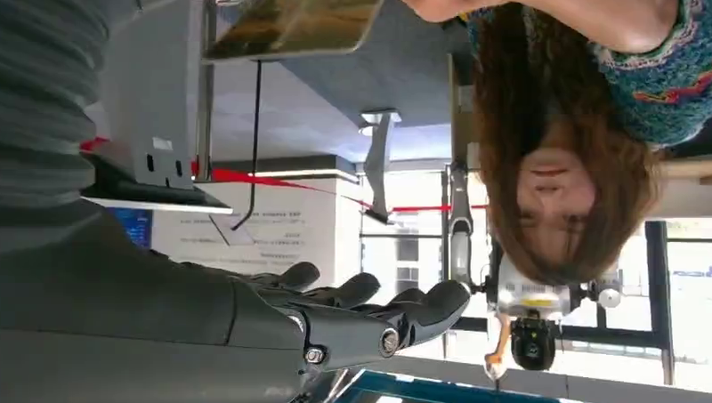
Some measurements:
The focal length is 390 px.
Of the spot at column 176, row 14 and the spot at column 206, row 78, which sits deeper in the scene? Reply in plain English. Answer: It's the spot at column 206, row 78.
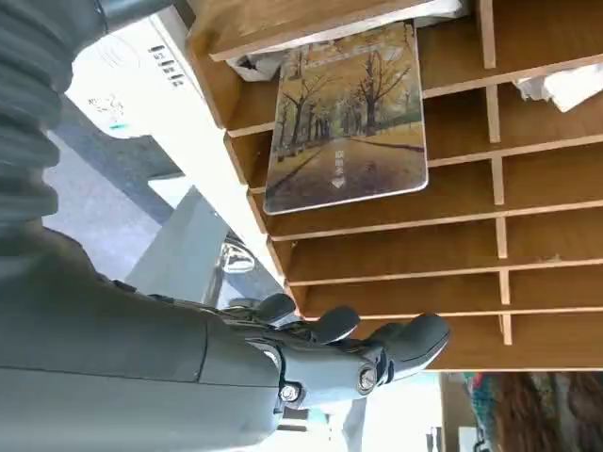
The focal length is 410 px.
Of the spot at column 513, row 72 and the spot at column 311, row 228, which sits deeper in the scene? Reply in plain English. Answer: It's the spot at column 311, row 228.
